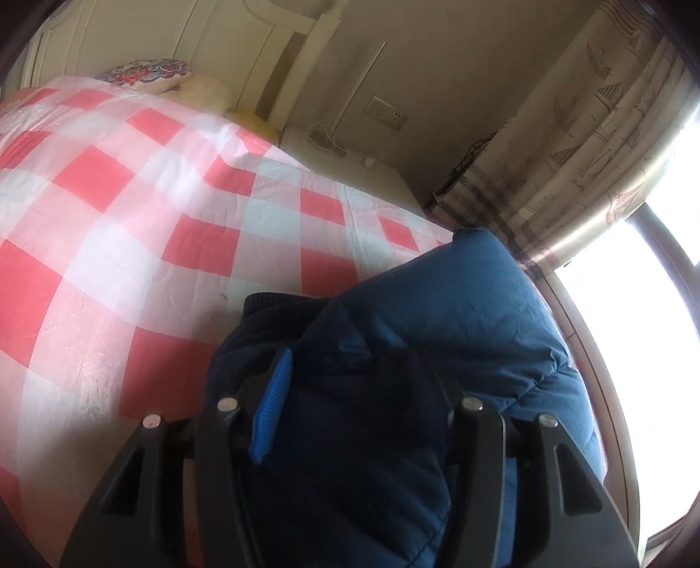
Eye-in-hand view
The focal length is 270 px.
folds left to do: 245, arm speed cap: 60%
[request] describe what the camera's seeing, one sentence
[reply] A gripper is in front of a dark blue padded item beside a bed with a checked cover, with a headboard, a bedside table and a curtained window behind.
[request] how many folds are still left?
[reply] There are 245 folds left to do.
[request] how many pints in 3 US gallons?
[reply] 3 US gallons is 24 US pints.
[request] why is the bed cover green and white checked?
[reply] It's red and white, not green.
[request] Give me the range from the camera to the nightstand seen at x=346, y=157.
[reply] 88.9 cm.
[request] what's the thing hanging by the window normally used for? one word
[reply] Shading
